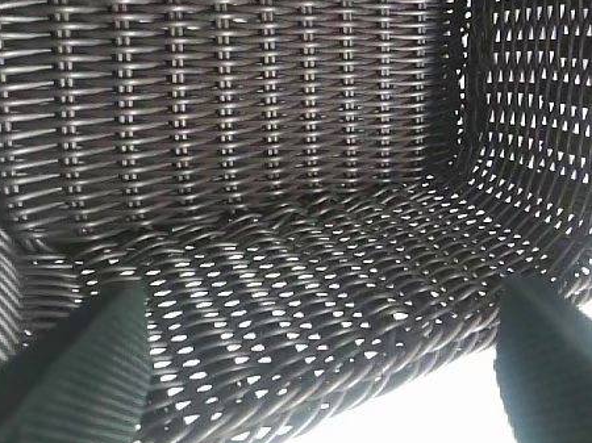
What distance separates the surface at column 307, row 9 from the camera (inches)? Answer in a sentence. -> Along the camera's viewing axis, the surface at column 307, row 9 is 11.6 inches out.
Determine whether the surface at column 309, row 387 or the surface at column 194, row 9 is closer to the camera. Answer in a sentence. -> Looking at the surface at column 309, row 387 and the surface at column 194, row 9, the camera sits closer to the surface at column 309, row 387.
For this image, determine the depth of the surface at column 245, row 388. Report lengths in inches. Answer in a sentence. -> The range from the camera to the surface at column 245, row 388 is 8.4 inches.
